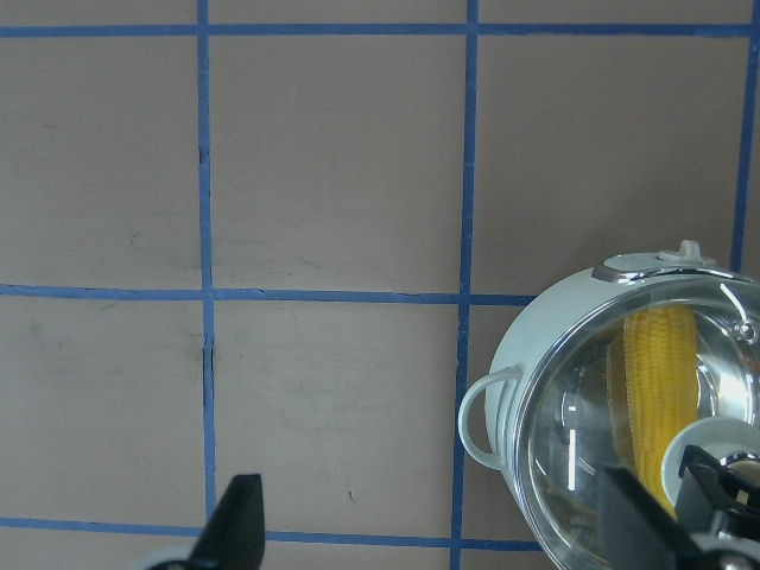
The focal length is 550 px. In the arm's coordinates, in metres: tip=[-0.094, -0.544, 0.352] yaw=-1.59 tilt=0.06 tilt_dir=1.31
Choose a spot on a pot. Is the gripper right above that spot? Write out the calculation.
Pot: pixel (523, 344)
Where the gripper would land: (418, 314)
Offset right in the image ≈ 0.077 m
Offset up in the image ≈ -0.010 m
Image right, in the arm's axes = (cos(yaw), sin(yaw)) = (cos(-1.59), sin(-1.59)) = (-0.019, -1.000)
Image up, in the arm's axes = (-sin(yaw), cos(yaw)) = (1.000, -0.019)
Move = offset right × image right + offset up × image up = 0.077 × (-0.019, -1.000) + (-0.010) × (1.000, -0.019) = (-0.011, -0.077) m
New position = tip + move = (-0.094, -0.544) + (-0.011, -0.077) = (-0.105, -0.621) m
Distance to move = √((-0.011)² + (-0.077)²) = 0.078 m
Lined up (within 0.02 m)? 0.078 ≥ 0.02, so no
